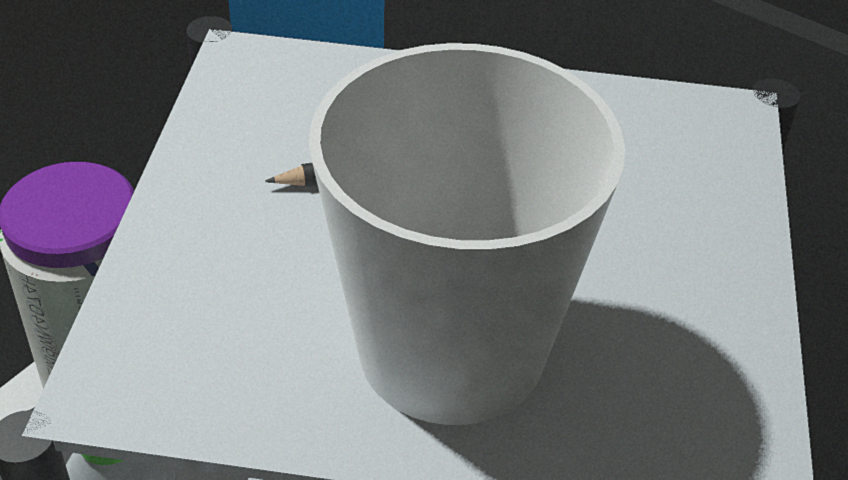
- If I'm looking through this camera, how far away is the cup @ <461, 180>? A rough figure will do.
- 0.39 m
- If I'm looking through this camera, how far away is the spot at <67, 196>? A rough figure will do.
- 0.68 m
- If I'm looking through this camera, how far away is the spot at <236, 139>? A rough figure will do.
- 0.47 m
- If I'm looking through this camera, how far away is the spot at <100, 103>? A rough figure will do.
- 2.24 m
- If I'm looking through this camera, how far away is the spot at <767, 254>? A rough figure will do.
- 0.43 m
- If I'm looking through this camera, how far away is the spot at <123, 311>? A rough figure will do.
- 0.41 m
